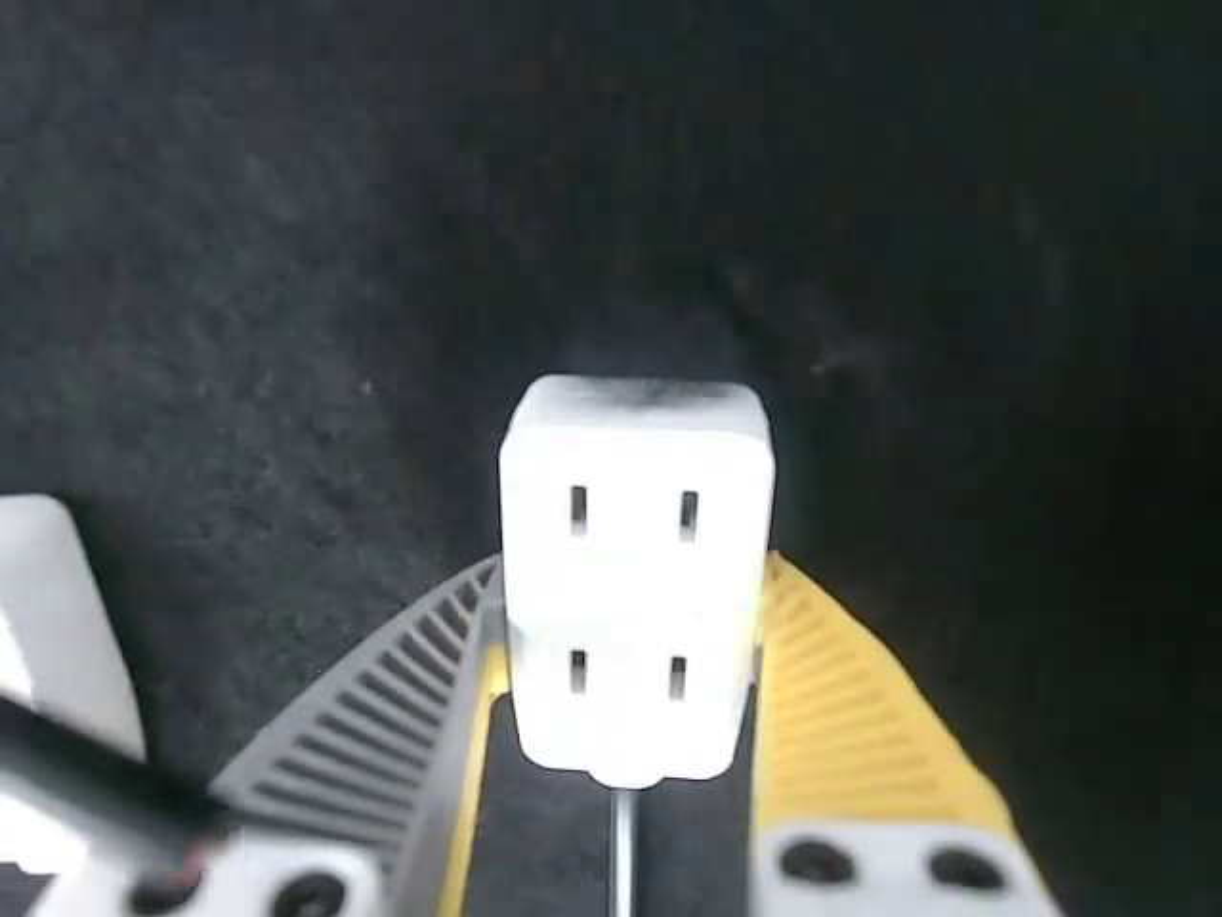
Operator: Say the depth of the white socket block located at (634, 478). Use m. Answer in JSON.
Robot: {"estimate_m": 0.093}
Operator: Quick check: width of the white socket block located at (634, 478) in m? Answer in JSON.
Robot: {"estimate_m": 0.029}
Operator: What is the true length of the white socket block located at (634, 478), not its size in pixels in m? Answer in JSON.
Robot: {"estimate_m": 0.051}
